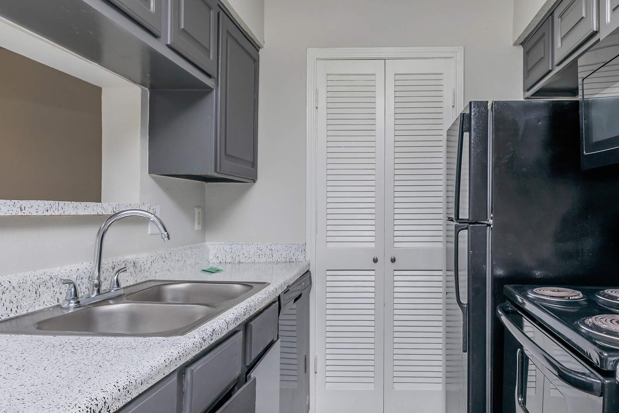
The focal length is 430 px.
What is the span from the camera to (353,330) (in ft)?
8.03

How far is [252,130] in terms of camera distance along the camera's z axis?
8.23 ft

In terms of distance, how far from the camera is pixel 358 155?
8.16 ft

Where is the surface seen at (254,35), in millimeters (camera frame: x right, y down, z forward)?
(-288, -936, 2470)

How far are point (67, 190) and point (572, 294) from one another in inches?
70.6

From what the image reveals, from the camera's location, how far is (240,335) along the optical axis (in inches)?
51.5

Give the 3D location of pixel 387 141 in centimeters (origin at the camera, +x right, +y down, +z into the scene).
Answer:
(46, -37, 246)

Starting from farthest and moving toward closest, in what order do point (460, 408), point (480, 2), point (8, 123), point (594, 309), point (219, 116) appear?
point (480, 2) > point (219, 116) > point (460, 408) > point (8, 123) > point (594, 309)

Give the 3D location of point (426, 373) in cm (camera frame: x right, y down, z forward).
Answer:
(68, 97, 235)

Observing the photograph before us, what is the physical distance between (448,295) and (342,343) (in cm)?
77

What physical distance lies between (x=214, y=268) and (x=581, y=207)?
5.60ft

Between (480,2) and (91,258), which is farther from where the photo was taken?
(480,2)

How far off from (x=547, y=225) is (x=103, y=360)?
145 cm

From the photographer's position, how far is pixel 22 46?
1.48m

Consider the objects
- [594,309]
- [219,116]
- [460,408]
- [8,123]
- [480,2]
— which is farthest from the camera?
[480,2]

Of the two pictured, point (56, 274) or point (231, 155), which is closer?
point (56, 274)

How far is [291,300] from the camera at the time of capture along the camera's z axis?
6.58 feet

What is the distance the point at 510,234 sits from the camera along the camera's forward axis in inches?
60.0

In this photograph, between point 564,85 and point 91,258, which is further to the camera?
point 564,85

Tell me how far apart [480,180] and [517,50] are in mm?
1259

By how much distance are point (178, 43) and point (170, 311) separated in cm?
95

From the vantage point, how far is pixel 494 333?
1528 mm

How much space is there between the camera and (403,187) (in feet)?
8.00
